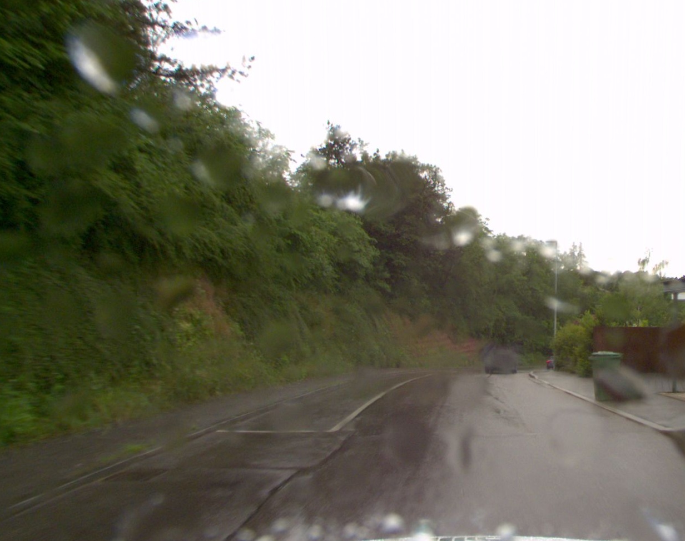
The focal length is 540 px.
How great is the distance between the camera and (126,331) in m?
10.6

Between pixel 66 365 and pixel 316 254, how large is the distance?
55.5 feet

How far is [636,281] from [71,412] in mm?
60039

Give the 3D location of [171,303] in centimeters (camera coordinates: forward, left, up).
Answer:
(1338, 370, -81)

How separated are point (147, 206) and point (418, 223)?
29.6 m

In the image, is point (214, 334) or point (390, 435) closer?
point (390, 435)

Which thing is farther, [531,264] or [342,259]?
[531,264]

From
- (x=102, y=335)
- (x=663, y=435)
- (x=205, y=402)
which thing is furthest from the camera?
(x=205, y=402)

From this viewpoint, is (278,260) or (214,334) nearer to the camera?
(214,334)

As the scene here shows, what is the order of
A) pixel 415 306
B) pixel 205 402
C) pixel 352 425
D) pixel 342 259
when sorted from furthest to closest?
pixel 415 306
pixel 342 259
pixel 205 402
pixel 352 425

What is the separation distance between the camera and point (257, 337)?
17202 millimetres

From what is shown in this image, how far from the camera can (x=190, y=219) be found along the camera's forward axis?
14.1m

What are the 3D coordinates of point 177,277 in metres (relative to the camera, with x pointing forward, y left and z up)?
(13.91, 3.70, -0.24)

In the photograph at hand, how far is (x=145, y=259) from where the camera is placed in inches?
504

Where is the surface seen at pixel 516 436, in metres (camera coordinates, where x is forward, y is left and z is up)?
(7.22, -2.48, -2.35)

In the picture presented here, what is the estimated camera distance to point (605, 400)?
10911 mm

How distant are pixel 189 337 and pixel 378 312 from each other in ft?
80.6

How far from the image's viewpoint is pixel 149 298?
12695mm

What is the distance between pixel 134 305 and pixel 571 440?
8488mm

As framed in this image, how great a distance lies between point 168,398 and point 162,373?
559 mm

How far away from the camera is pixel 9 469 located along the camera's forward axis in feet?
20.5

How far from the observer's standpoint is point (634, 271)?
57117mm

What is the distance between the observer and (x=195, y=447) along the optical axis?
7516 millimetres
